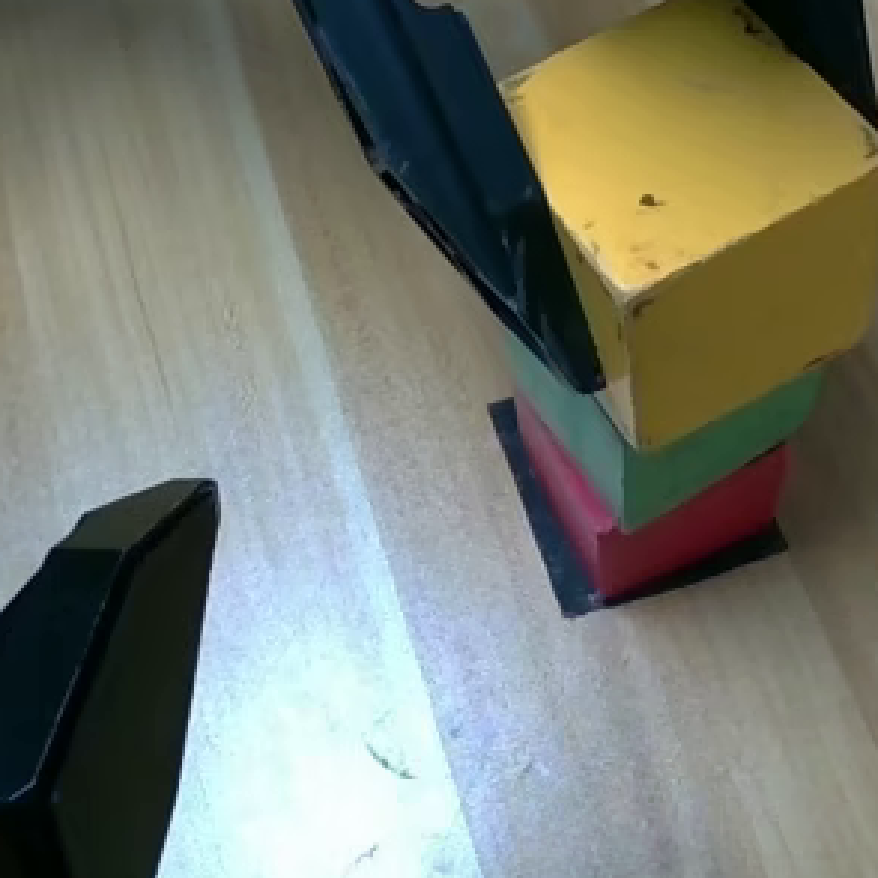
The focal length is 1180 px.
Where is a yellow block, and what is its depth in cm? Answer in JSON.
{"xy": [703, 204], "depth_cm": 14.8}
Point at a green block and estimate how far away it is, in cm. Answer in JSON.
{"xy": [703, 461], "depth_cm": 20.4}
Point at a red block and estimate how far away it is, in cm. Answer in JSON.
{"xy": [667, 536], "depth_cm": 22.9}
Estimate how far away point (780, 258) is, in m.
0.151
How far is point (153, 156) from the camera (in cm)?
31.8
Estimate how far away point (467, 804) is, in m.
0.237
